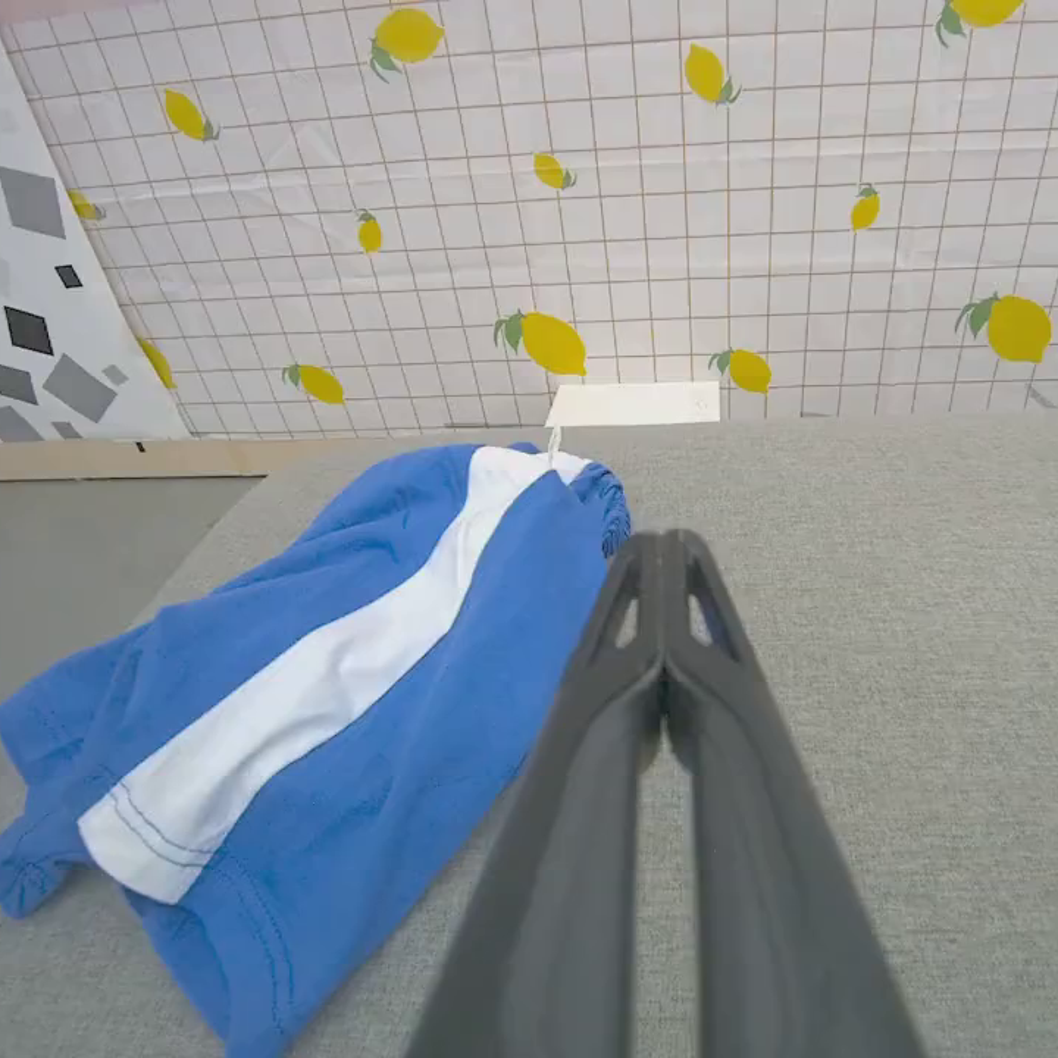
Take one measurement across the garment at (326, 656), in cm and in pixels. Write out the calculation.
Real size ~ 20.4 cm
Edges: (129, 900), (496, 447)
Size in pixels = sqrt((496 - 129)**2 + (900 - 447)**2) = 583 px
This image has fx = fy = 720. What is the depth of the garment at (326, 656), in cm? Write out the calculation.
Distance from the camera = focal length * real size / size in pixels = 720 * 20.4 / 583 = 25.2 cm
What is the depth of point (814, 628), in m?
0.299
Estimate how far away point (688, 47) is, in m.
0.747
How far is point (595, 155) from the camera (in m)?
0.814
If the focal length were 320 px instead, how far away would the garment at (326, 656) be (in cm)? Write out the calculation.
Distance from the camera = focal length * real size / size in pixels = 320 * 20.4 / 583 = 11.2 cm
